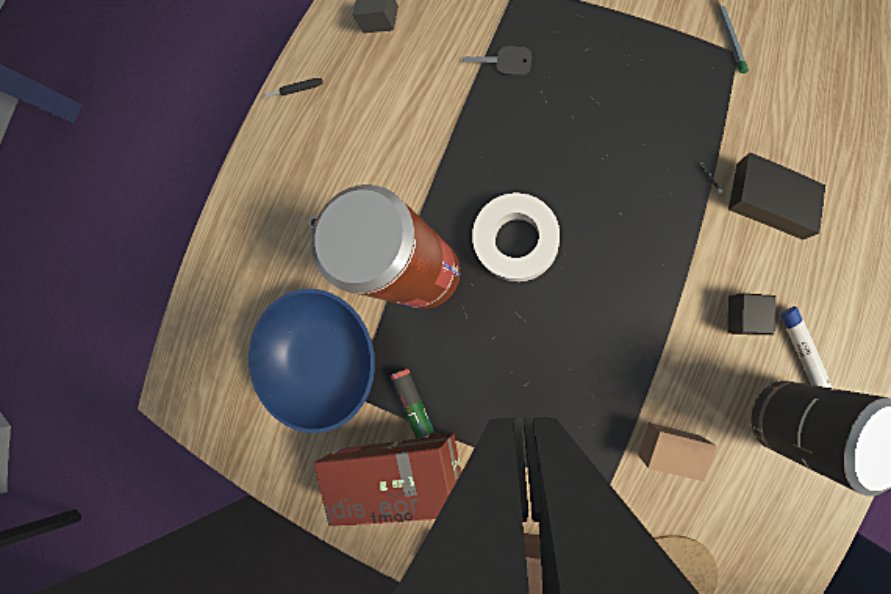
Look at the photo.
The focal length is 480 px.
Measured left/right from the fingertips, the battery near (411, 404) sits 5.5 cm to the left.
The distance separating the box near (388, 480) from the fingertips is 20.8 cm.
The left/right gap between the gripper fingers and the block near (751, 314) measures 17.7 cm to the right.
Horizontally, the can near (837, 433) is offset from the gripper to the right.
Aligning the TCP with the bowl near (311, 360) requires a shift to the left.
Of the two candidates, the block near (676, 452) and the can near (382, 249), the one nearest the TCP is the can.
